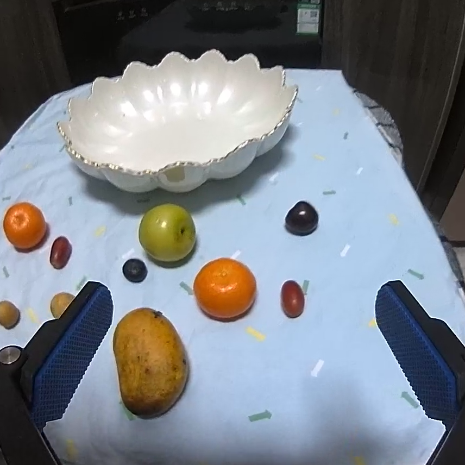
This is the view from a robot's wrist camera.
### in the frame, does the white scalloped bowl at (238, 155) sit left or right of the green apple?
Right.

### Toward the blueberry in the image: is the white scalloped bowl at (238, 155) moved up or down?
Down.

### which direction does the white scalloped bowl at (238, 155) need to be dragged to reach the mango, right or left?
Left.

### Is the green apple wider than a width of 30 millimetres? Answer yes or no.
Yes.

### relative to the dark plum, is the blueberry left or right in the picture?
Left.

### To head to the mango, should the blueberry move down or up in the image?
Down.

